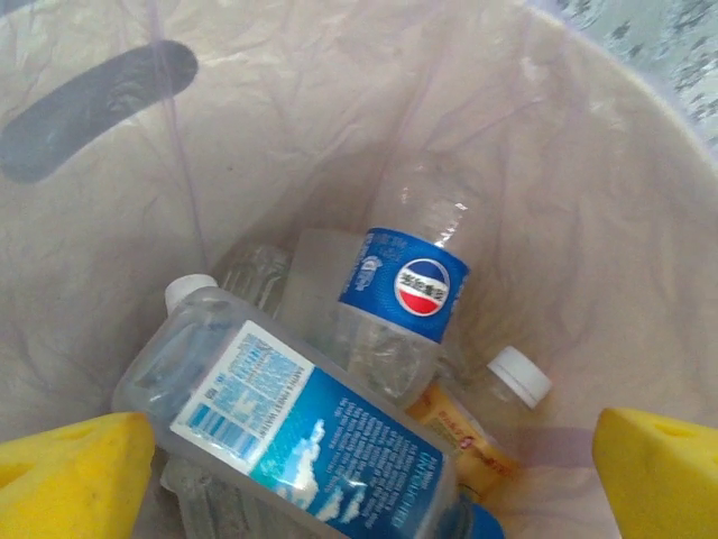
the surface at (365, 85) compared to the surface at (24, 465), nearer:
surface at (24, 465)
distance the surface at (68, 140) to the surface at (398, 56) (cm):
14.7
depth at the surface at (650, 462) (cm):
7.4
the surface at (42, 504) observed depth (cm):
6.6
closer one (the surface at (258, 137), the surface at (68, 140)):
surface at (68, 140)
